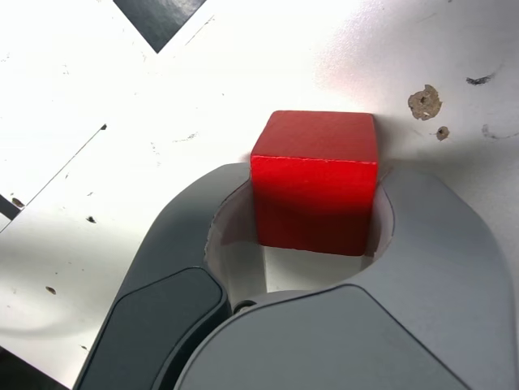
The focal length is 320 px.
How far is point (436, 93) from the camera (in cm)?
11.4
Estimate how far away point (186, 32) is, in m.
0.123
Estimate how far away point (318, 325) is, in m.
0.056
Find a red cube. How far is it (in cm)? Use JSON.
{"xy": [314, 162], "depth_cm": 9.6}
